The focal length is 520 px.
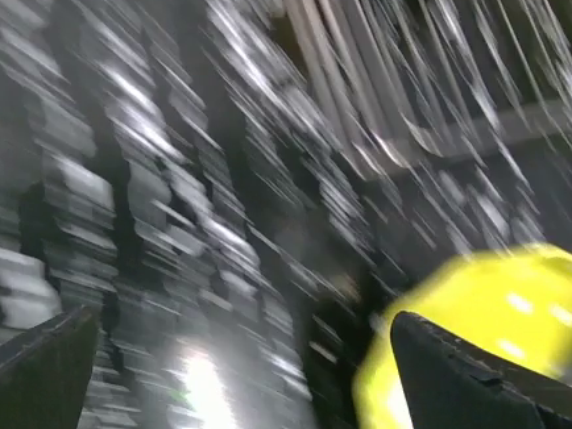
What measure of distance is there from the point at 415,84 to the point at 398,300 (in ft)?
0.650

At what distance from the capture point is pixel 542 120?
0.528 meters

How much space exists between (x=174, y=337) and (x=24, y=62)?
0.218 meters

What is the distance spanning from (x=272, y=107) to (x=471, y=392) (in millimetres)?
344

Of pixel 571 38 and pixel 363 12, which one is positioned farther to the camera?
pixel 571 38

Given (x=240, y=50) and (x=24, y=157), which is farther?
(x=240, y=50)

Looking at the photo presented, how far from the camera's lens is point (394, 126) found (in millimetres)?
459

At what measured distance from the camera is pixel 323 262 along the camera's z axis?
399 mm

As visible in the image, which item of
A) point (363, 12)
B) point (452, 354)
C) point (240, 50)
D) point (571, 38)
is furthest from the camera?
point (571, 38)

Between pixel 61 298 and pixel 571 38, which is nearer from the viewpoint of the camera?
pixel 61 298

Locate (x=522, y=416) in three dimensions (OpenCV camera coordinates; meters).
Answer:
(0.037, 0.032, 0.081)

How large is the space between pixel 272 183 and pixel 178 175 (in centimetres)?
7.2

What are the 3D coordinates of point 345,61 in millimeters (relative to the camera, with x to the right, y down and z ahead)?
(51, -131, 457)

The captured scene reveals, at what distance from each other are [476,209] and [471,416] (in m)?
0.395

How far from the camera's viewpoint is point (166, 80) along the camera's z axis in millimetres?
391

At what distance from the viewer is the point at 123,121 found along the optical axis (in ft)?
1.212

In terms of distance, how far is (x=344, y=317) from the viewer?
1.290 ft

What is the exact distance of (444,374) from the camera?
0.112m

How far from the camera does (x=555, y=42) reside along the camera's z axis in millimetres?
565

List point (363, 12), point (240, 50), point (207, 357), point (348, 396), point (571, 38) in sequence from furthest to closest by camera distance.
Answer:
1. point (571, 38)
2. point (363, 12)
3. point (240, 50)
4. point (348, 396)
5. point (207, 357)

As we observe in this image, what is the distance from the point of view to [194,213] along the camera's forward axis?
37.1cm

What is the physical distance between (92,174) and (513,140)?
1.259 ft

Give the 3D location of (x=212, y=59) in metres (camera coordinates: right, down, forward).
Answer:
(-0.058, -0.121, 0.410)
